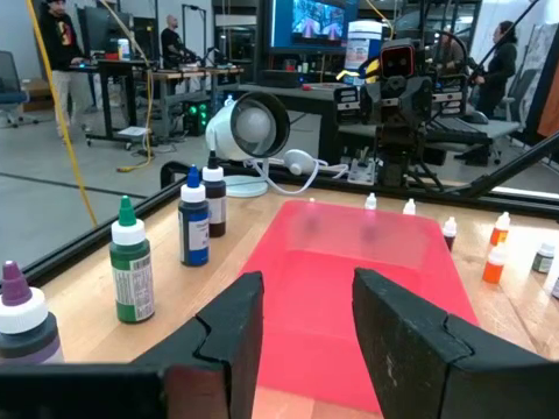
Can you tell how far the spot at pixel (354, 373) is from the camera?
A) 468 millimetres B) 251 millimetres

B)

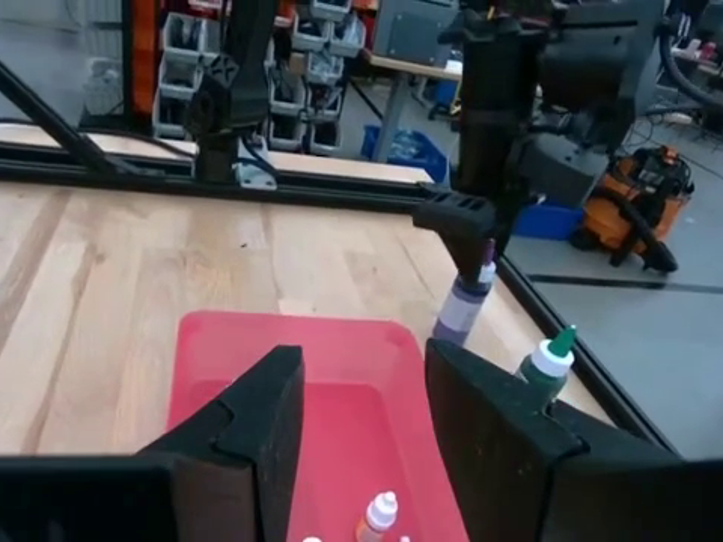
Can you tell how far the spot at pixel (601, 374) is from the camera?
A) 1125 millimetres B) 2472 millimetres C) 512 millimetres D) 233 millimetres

C)

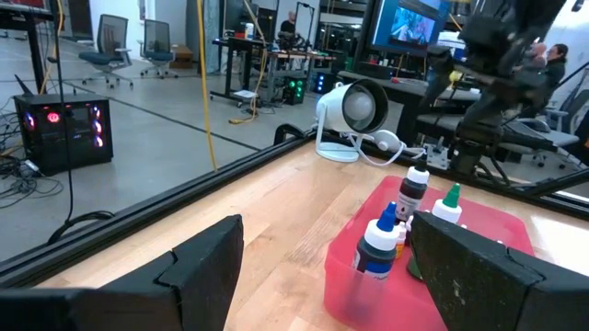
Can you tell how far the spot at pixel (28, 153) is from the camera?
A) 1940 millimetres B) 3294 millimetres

A)

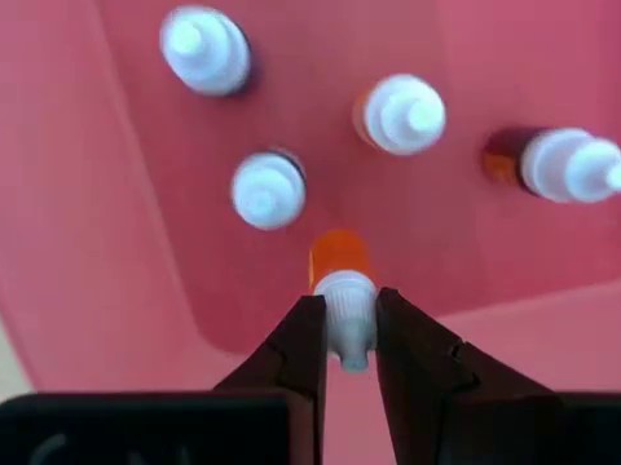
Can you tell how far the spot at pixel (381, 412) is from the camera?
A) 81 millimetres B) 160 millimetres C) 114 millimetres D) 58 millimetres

B)

